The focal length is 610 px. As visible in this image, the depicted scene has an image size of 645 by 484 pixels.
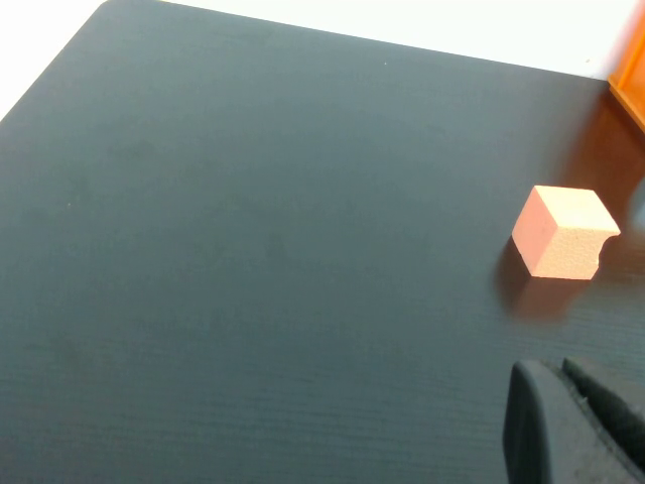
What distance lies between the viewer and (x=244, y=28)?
21.17 inches

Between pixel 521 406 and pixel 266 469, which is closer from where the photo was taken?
pixel 521 406

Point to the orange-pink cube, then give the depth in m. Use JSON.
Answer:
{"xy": [561, 232], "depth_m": 0.323}

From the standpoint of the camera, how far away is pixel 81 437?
228 mm

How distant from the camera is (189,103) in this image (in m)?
0.427

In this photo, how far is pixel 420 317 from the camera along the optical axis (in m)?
0.303

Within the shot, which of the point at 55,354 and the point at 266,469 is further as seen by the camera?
the point at 55,354

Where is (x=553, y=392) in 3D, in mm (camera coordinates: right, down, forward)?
(37, 22, 96)

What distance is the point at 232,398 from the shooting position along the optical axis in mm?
250

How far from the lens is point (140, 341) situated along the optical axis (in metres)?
0.265

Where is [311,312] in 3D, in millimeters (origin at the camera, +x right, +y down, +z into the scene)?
(-3, 30, 294)

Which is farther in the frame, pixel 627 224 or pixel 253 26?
pixel 253 26

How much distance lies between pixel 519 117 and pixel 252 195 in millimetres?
251

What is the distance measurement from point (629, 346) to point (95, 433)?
254 millimetres

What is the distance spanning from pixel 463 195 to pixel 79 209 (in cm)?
23.1

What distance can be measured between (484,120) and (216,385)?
0.323 m

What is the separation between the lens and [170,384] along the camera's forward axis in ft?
0.824

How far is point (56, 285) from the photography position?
28.2 centimetres
